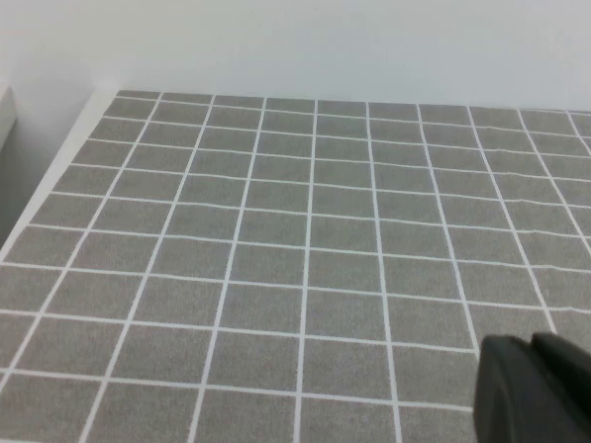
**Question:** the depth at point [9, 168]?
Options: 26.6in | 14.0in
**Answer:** 26.6in

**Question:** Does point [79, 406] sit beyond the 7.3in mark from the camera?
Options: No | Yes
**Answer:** Yes

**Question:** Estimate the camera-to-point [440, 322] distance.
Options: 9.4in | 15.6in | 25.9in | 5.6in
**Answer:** 15.6in

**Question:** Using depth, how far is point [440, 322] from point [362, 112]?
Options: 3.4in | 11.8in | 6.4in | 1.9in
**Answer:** 11.8in

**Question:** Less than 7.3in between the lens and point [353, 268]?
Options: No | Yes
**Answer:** No

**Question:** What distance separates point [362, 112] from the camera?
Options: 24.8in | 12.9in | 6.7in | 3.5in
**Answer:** 24.8in

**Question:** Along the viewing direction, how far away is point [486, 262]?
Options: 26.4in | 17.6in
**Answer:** 17.6in

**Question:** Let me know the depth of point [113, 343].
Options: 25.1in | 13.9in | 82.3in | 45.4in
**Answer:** 13.9in

